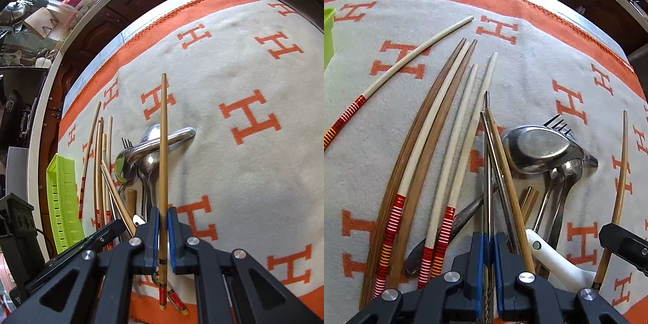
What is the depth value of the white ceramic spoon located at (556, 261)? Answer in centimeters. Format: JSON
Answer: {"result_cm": 12.9}
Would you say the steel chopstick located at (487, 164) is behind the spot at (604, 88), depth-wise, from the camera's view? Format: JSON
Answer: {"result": false}
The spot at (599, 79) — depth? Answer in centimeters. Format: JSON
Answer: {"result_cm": 24.7}
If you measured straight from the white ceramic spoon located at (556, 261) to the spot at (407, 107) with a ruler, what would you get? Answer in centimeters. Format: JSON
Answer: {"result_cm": 15.9}
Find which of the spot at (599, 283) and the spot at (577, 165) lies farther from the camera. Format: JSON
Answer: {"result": "spot at (577, 165)"}
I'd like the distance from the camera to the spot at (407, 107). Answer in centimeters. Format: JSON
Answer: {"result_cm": 13.5}
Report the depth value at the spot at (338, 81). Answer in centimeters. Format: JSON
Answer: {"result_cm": 11.9}
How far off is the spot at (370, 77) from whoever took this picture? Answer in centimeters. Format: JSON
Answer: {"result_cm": 13.0}
